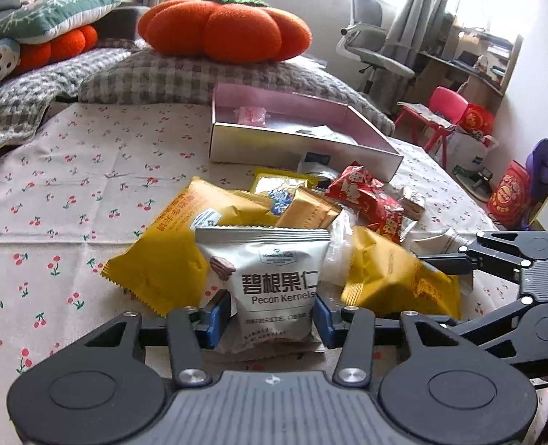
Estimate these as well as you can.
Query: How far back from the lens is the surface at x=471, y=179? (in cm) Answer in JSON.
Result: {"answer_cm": 145.6}
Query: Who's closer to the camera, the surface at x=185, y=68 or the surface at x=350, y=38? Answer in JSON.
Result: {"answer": "surface at x=185, y=68"}
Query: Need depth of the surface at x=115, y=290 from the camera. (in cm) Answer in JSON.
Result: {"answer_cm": 15.8}
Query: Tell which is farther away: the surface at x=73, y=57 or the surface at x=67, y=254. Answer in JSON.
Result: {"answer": "surface at x=73, y=57"}
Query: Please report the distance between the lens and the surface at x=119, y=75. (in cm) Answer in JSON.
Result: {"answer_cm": 35.8}
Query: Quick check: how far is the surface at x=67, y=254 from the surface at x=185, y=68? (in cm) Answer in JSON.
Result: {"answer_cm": 38.2}
